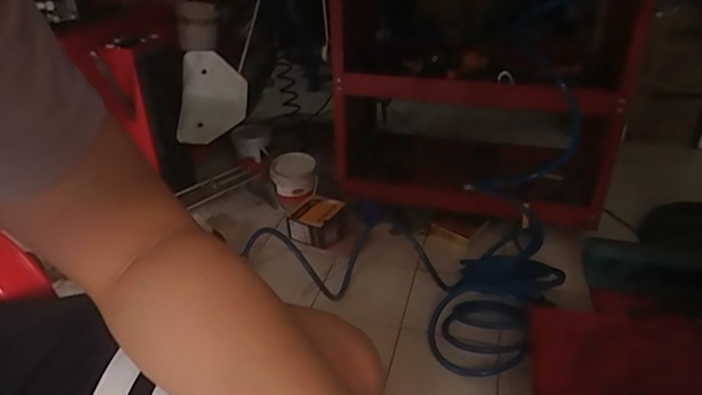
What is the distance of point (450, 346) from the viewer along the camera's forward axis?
0.990 meters

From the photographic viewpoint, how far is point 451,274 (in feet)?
3.691

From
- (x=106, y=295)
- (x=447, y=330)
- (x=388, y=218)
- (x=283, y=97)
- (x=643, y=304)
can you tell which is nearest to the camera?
(x=106, y=295)

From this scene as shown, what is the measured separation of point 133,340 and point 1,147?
0.123 meters

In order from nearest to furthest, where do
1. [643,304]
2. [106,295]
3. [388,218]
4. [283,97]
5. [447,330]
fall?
1. [106,295]
2. [643,304]
3. [447,330]
4. [388,218]
5. [283,97]

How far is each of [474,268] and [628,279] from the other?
0.299m

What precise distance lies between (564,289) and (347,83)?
2.109ft

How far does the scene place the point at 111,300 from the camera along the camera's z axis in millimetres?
302

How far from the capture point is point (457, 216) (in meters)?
1.276

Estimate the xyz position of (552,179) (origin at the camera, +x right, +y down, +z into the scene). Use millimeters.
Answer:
(468, -42, 1206)

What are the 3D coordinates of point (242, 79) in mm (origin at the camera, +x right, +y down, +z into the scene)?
(-252, -273, 1205)

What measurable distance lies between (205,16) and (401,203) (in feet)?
2.243

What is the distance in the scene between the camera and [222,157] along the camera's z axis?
1.466 m

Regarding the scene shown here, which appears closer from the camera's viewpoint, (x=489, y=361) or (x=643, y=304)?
(x=643, y=304)

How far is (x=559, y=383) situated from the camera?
698 mm

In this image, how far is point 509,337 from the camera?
933mm

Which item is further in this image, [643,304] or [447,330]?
[447,330]

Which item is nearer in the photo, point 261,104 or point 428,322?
point 428,322

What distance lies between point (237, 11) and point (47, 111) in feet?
4.328

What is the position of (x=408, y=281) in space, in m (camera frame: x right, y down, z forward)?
(0.129, 0.189, 1.171)

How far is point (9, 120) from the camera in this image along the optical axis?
24.1 centimetres

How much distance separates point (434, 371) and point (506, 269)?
249 mm

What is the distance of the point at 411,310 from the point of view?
1117mm
